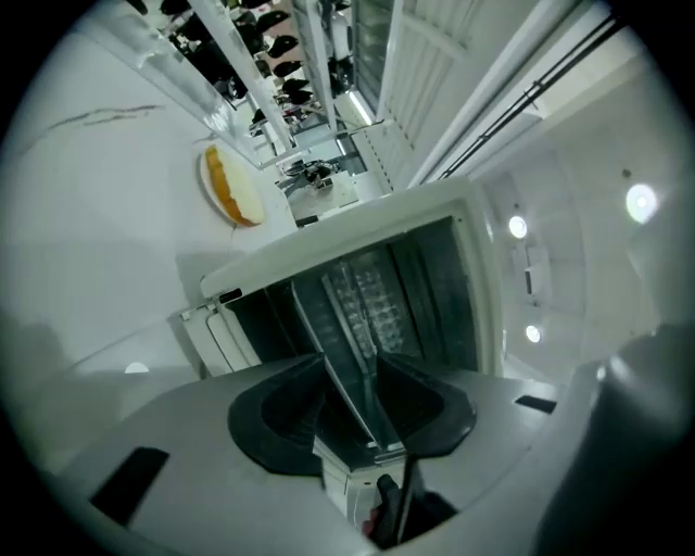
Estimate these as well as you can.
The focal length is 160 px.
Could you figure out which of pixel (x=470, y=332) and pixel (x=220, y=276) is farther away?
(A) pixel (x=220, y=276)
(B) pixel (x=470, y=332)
B
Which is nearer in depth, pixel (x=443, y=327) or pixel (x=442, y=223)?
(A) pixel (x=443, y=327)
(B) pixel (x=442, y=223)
B
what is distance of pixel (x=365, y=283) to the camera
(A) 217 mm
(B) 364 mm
B
